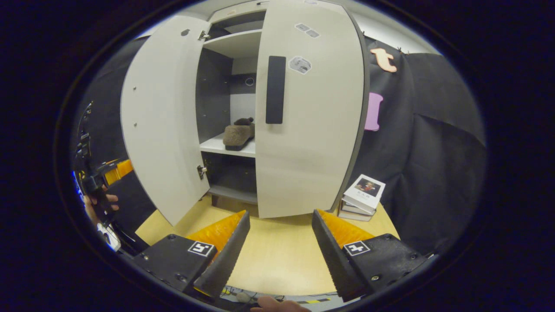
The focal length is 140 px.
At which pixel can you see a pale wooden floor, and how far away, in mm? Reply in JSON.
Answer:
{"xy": [277, 247], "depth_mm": 389}

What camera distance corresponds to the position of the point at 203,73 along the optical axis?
35.0 cm

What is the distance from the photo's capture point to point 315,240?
0.420 m

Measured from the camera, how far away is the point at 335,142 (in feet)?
1.043

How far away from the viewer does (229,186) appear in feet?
1.736

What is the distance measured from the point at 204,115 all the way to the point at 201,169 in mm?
228

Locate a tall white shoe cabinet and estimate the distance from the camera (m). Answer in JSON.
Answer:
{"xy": [303, 130], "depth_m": 0.309}

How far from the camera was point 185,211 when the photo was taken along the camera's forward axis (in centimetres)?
35.8

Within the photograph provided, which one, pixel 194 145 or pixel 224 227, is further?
pixel 194 145

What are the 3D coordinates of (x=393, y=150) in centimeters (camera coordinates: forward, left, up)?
(71.6, -80.3, 7.3)

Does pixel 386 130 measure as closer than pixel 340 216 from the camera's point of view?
No

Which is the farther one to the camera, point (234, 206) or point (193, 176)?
point (234, 206)

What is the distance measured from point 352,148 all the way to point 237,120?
0.375 metres

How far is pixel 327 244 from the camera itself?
3.36 inches

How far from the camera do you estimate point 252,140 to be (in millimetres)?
520

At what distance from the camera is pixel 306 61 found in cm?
22.7

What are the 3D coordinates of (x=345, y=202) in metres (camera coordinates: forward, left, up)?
(0.540, -0.297, -0.216)

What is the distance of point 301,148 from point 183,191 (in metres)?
0.393

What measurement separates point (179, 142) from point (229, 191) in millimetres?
279
